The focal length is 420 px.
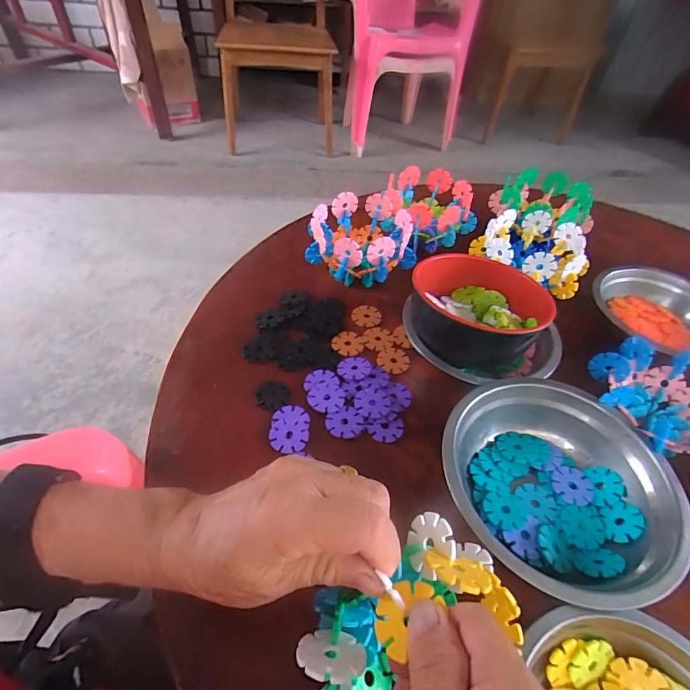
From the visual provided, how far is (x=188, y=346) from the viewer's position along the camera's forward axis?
0.409 m

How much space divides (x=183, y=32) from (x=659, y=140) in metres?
2.281

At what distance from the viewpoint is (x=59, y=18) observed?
6.097 feet

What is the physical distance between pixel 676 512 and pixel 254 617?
289 mm

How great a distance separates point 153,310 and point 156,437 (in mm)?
906

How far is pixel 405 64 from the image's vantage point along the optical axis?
1580 millimetres

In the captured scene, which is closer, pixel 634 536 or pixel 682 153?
pixel 634 536

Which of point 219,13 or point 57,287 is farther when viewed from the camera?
point 219,13

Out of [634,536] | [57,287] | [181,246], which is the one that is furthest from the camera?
[181,246]

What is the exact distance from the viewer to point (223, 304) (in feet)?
1.507

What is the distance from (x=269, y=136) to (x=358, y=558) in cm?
204.0

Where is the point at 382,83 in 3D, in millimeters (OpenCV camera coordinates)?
(182, -1271, 2054)

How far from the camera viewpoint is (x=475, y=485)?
0.333 metres

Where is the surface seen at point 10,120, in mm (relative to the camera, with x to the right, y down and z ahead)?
(-1412, -948, 1784)

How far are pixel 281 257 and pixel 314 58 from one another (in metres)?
1.368

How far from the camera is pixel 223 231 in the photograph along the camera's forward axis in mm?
1505

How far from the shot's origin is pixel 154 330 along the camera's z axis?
111.7 centimetres

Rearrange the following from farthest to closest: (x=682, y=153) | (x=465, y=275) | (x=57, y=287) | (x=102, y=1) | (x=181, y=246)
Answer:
(x=682, y=153), (x=102, y=1), (x=181, y=246), (x=57, y=287), (x=465, y=275)

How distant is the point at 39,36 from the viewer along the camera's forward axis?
1.946 m

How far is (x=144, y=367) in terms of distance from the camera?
1050mm

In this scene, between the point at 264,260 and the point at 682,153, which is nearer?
the point at 264,260

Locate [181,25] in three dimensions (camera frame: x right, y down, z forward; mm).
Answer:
(-820, -1607, 2124)

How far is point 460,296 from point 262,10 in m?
2.319
